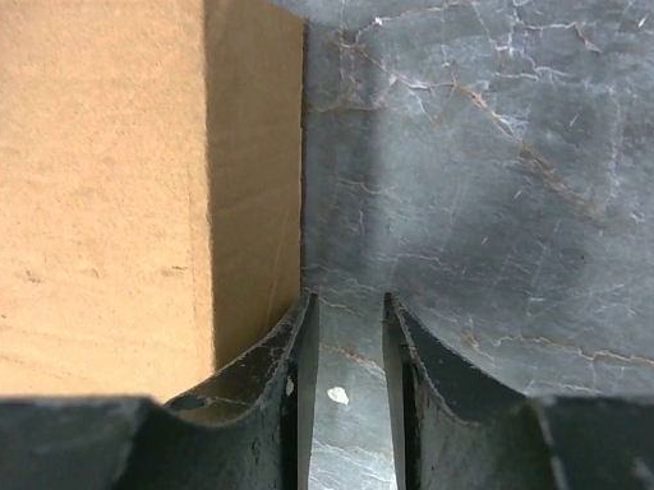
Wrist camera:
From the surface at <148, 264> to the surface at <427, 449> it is 72 millimetres.
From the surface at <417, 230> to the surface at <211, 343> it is 66 millimetres.
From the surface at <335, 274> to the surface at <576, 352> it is 74 millimetres.
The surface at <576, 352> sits 136 millimetres from the camera.
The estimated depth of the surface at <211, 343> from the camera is 112 millimetres.
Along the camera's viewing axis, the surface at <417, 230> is 143 millimetres out.
